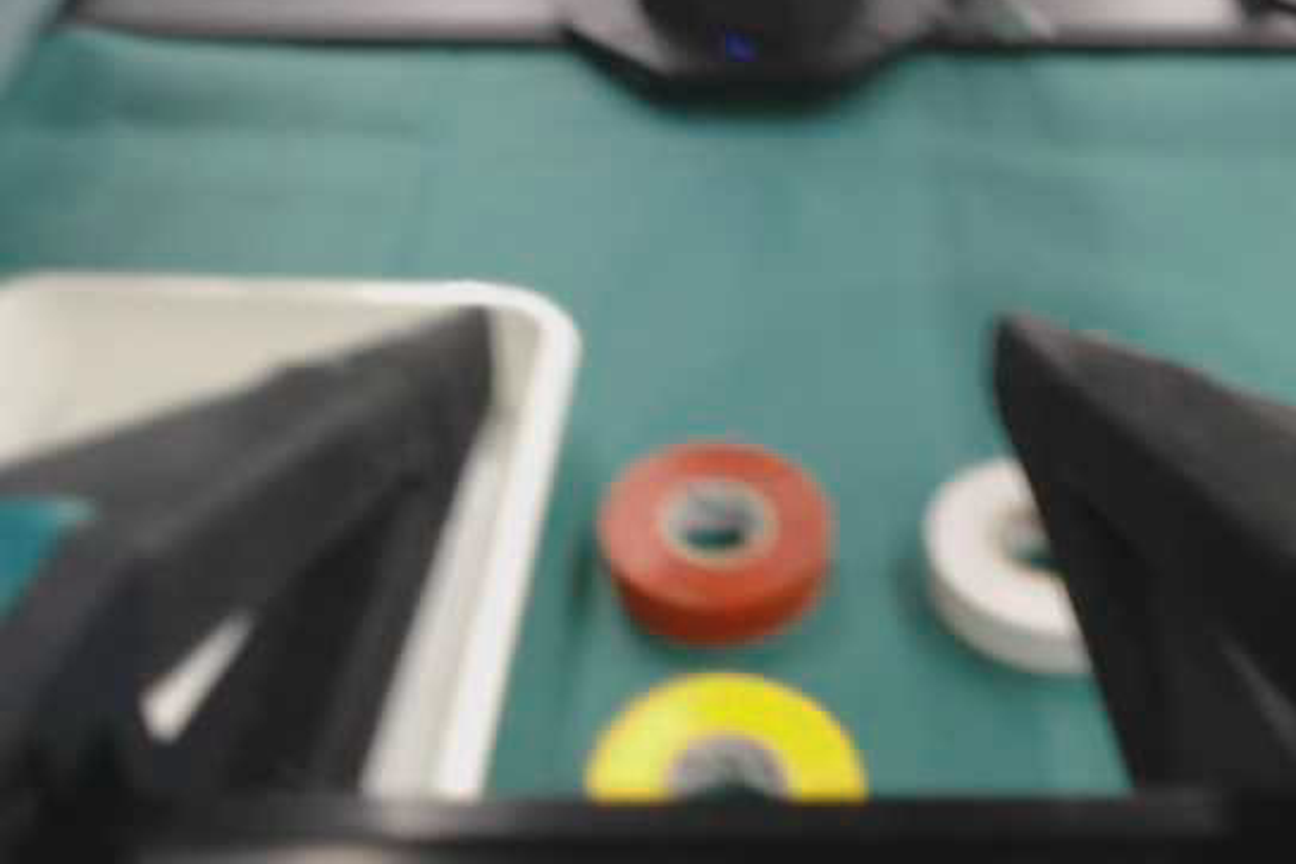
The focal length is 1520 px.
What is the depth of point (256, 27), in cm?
81.0
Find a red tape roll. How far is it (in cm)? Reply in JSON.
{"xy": [712, 528], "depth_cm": 52.0}
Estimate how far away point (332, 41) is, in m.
0.81
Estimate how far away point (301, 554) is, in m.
0.11
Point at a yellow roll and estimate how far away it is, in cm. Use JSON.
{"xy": [712, 731], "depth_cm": 43.5}
